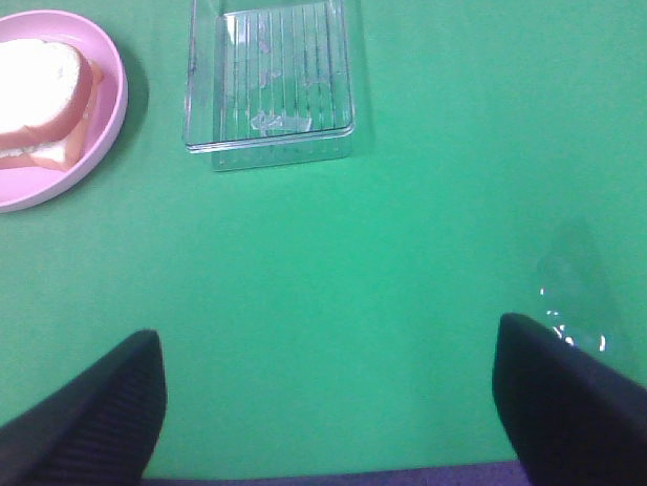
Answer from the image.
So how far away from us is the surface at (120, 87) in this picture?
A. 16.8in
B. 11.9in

A. 16.8in

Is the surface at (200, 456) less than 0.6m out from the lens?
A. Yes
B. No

A. Yes

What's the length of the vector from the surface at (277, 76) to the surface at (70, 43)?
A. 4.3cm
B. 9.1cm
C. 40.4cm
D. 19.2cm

D. 19.2cm

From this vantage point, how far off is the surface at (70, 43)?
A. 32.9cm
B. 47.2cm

B. 47.2cm

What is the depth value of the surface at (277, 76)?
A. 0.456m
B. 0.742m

A. 0.456m

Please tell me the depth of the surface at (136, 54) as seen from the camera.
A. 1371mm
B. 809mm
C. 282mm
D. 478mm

D. 478mm

